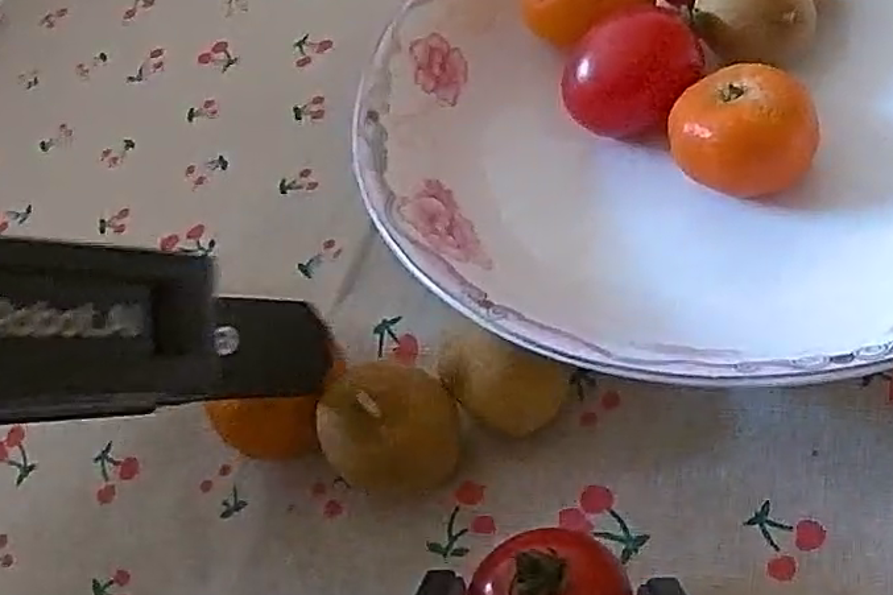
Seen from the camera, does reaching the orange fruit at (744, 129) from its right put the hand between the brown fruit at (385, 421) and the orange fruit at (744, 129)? no
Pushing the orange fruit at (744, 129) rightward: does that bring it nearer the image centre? no
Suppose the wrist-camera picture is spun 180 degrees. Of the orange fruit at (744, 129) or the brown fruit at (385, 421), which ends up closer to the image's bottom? the orange fruit
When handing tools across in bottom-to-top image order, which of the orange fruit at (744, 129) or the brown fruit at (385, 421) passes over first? the brown fruit
